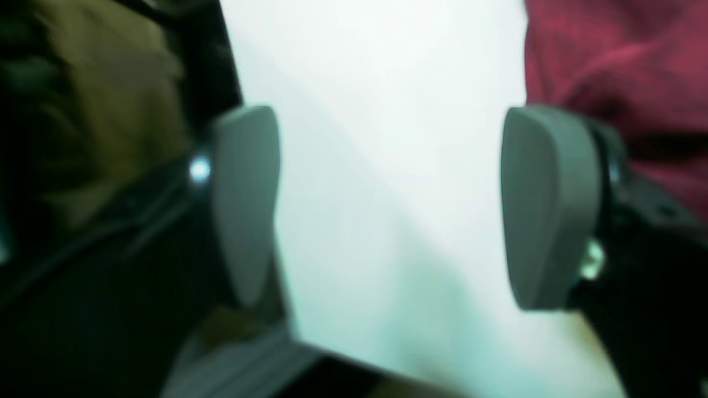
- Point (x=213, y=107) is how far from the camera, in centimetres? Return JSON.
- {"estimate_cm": 110.8}
